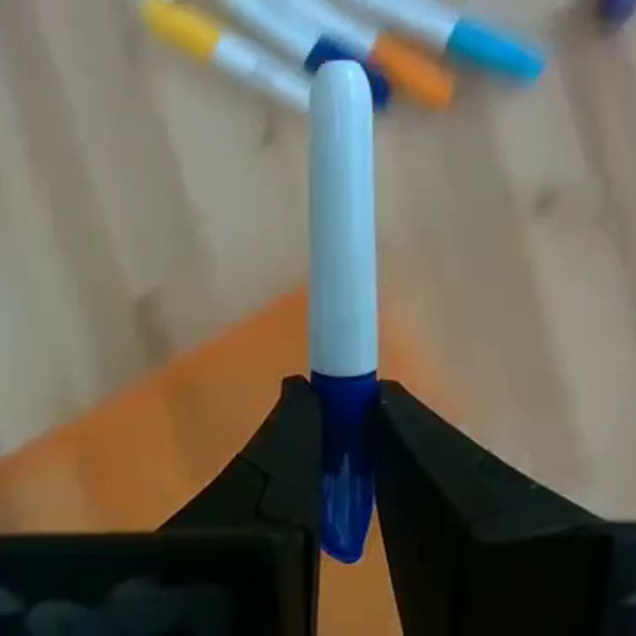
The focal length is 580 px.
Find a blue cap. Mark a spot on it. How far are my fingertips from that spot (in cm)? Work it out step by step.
Where the fingertips would meet: at (358, 417), depth ≈ 10.9 cm
Blue cap: at (477, 45), depth ≈ 22.4 cm
Forward = object depth - fingertip depth = 22.4 - 10.9 = 11.5 cm
Right of the fingertips ≈ 5.8 cm
Down from the fingertips ≈ -12.6 cm
Straight-line distance = sqrt(forward^2 + right^2 + down^2) = sqrt(11.5^2 + 5.8^2 + (-12.6)^2) = 18.0 cm
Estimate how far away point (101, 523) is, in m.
0.283
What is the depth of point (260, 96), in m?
0.249
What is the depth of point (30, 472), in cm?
28.2
